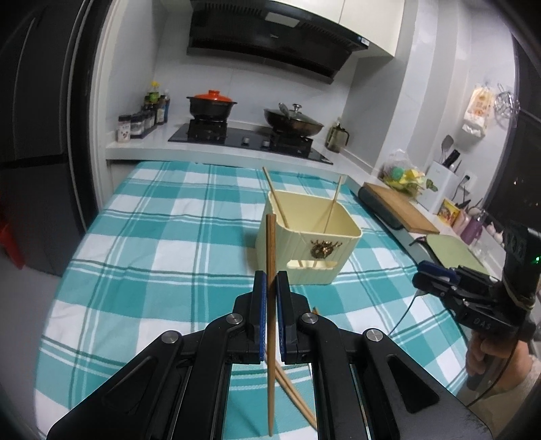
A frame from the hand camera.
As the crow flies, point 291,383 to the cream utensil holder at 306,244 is 0.205m.
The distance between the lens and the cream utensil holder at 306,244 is 0.310m.
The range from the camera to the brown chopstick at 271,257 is 0.134m.
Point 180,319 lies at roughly 0.262m from the camera.
